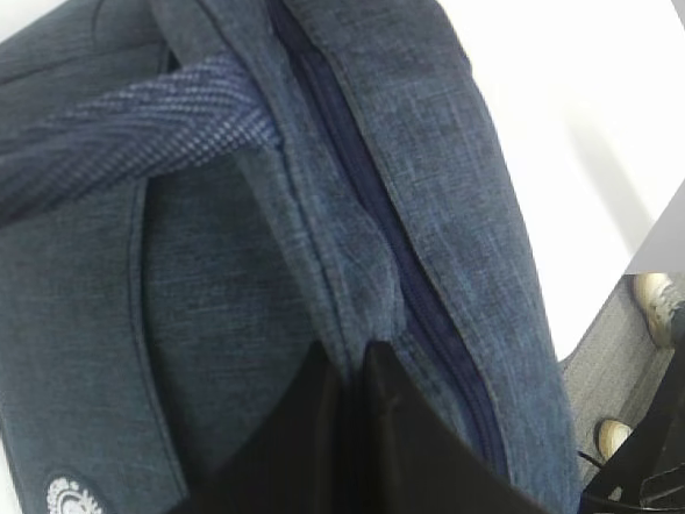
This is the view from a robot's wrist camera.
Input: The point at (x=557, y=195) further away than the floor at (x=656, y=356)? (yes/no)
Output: no
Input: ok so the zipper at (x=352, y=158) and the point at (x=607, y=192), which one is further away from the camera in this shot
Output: The point at (x=607, y=192), it's more distant.
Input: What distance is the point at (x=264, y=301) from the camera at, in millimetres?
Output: 127 mm.
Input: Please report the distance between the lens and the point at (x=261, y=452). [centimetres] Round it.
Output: The camera is 8 cm from the point at (x=261, y=452).
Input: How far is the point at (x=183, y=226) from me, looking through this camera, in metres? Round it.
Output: I'd estimate 0.14 m.
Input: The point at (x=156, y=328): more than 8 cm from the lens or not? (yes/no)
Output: yes
